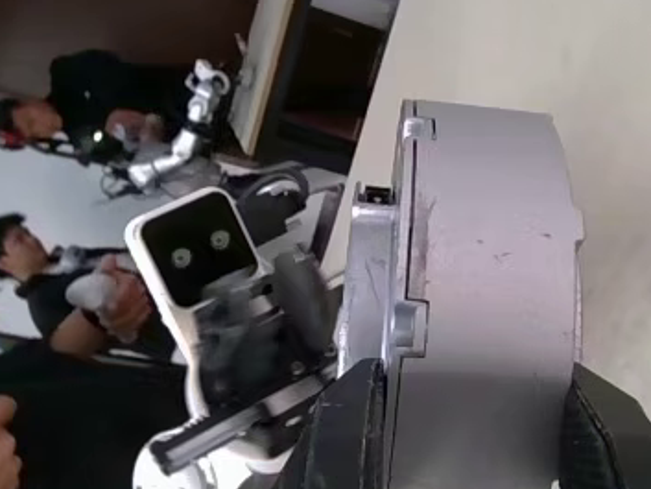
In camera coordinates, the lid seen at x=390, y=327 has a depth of 9.3 cm.
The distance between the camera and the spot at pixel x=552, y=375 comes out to 9.0 cm.
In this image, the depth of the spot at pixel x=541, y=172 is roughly 10.4 cm.
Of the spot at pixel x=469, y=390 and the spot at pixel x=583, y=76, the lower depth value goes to the spot at pixel x=469, y=390.
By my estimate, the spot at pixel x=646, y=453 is 7.5 cm from the camera.
